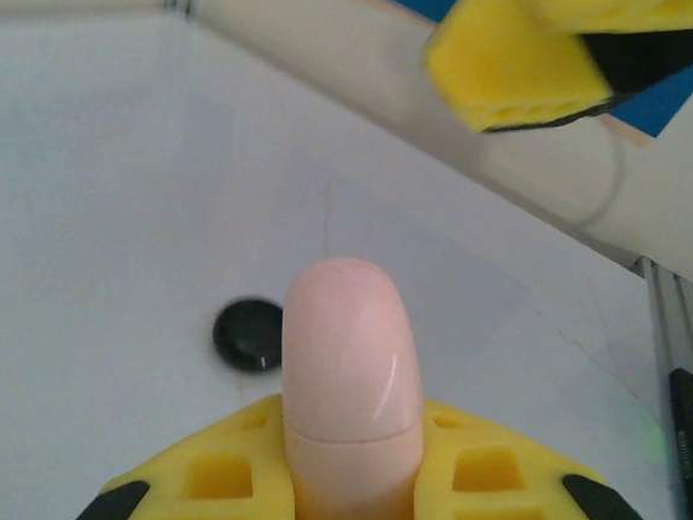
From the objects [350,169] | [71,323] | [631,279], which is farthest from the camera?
[631,279]

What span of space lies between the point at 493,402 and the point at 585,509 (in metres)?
0.282

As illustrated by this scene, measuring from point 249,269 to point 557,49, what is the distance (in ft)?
0.810

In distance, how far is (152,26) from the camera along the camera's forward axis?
1.940 ft

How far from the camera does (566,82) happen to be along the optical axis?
137 mm

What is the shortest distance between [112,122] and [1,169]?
10.9 centimetres

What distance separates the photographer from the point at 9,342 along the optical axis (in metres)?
0.238

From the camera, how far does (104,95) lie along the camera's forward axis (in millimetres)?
434

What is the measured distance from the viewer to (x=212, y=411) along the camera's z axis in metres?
0.249

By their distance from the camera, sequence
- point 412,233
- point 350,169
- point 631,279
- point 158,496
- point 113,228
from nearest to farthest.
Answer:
point 158,496
point 113,228
point 412,233
point 350,169
point 631,279

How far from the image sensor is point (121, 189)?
350mm

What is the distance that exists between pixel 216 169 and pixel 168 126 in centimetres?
7.2

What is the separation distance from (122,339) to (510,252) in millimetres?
366

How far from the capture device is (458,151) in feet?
2.066

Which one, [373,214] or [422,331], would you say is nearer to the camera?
[422,331]

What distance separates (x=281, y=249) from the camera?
36.3 cm

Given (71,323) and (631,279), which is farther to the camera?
(631,279)

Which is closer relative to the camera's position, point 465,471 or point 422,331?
point 465,471

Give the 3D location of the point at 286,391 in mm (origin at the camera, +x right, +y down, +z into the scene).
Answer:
(-8, 19, 68)

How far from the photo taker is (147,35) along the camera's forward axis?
56.4 cm

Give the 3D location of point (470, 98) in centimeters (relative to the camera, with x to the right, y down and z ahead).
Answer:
(3.3, -4.2, 12.4)

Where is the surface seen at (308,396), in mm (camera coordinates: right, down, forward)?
(-5, 18, 64)

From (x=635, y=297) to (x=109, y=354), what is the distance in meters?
0.495
